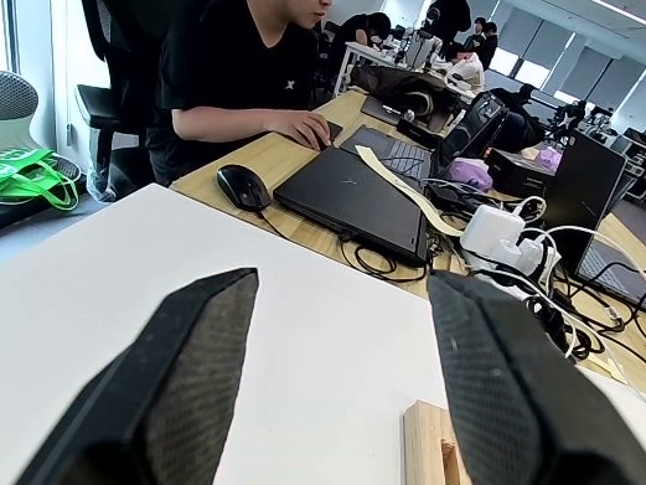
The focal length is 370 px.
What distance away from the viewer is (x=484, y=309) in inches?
2.75

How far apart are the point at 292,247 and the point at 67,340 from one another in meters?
0.28

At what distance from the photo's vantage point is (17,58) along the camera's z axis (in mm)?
1478

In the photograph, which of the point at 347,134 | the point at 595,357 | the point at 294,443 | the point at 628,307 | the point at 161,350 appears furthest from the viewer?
the point at 347,134

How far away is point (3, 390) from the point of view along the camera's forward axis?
10.41 inches

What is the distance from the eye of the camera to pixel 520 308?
0.230ft

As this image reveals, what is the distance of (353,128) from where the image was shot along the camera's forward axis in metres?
1.26

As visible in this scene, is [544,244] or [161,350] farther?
[544,244]

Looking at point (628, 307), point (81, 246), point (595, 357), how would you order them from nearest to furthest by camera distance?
point (81, 246), point (595, 357), point (628, 307)

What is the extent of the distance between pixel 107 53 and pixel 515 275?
3.884 feet

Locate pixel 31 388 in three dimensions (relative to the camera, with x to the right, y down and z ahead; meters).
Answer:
(-0.205, 0.104, 0.270)

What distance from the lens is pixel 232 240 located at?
0.50 m

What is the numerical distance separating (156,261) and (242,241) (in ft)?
0.37

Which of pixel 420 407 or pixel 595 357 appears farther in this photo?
pixel 595 357

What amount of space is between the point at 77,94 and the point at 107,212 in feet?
2.79

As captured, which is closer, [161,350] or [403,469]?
[161,350]

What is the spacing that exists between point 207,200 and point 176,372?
1.790 ft

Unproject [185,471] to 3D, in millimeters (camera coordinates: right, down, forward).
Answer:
(-23, 38, 62)

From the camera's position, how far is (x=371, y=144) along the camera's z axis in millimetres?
1142

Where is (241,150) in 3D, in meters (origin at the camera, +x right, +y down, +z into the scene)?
(-0.164, -0.184, 0.786)

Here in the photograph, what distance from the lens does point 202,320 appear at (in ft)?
0.23

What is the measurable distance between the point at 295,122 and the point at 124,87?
1.808 ft

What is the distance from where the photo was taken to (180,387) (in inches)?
2.39
